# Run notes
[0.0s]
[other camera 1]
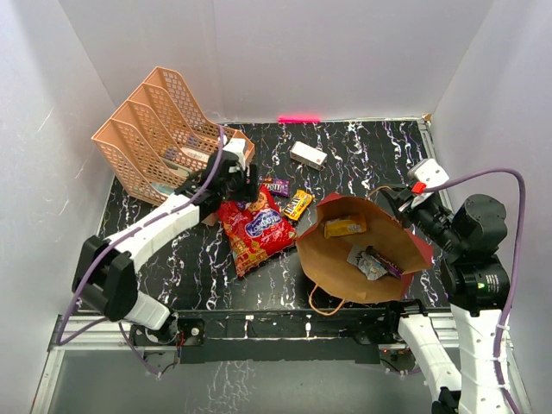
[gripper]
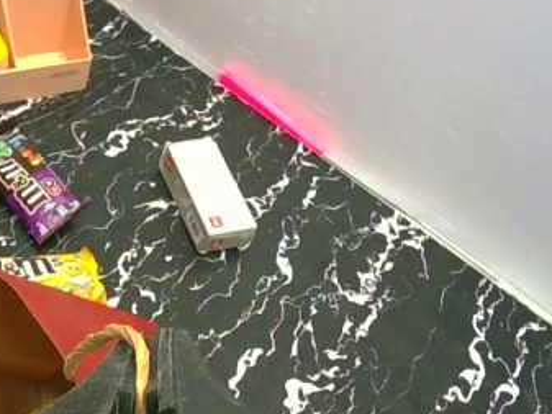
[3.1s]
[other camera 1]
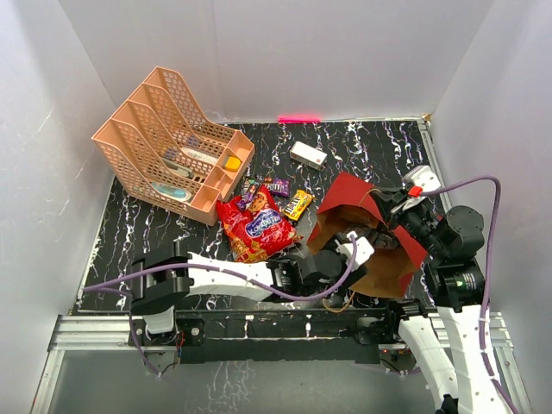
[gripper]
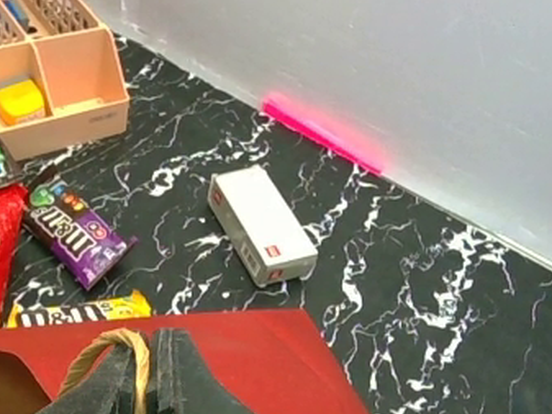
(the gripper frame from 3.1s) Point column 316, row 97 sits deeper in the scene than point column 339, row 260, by 4.8 inches.
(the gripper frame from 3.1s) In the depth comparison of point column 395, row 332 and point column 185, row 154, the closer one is point column 395, row 332.
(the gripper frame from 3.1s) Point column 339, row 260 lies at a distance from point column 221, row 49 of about 12.1 inches.
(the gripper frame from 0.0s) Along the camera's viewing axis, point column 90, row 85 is 27.8 inches out.
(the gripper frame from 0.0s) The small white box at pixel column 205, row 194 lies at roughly 24.6 inches from the camera.
